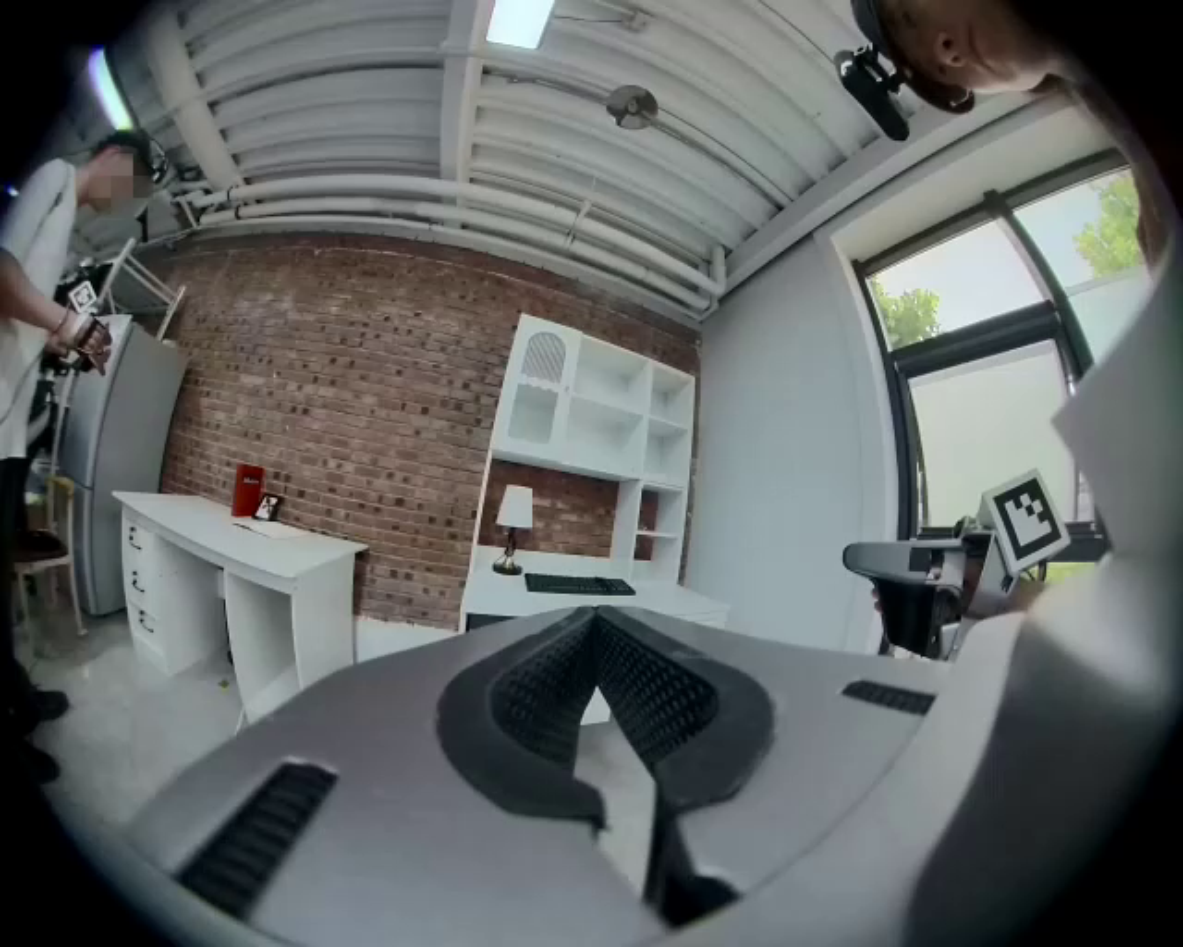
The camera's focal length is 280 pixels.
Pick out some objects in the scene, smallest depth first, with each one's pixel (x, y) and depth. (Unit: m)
1. black keyboard: [573, 585], 1.033 m
2. white table lamp: [516, 504], 1.160 m
3. white shelf hutch: [575, 402], 1.313 m

